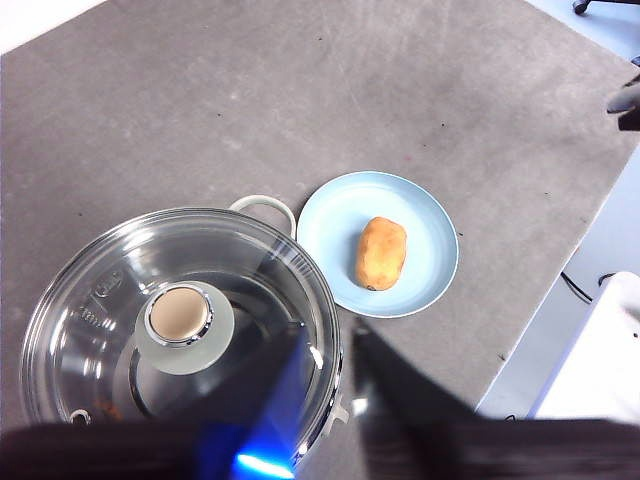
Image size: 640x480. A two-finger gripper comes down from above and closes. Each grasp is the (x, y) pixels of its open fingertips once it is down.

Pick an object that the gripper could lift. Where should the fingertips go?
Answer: [[346, 248], [409, 270]]

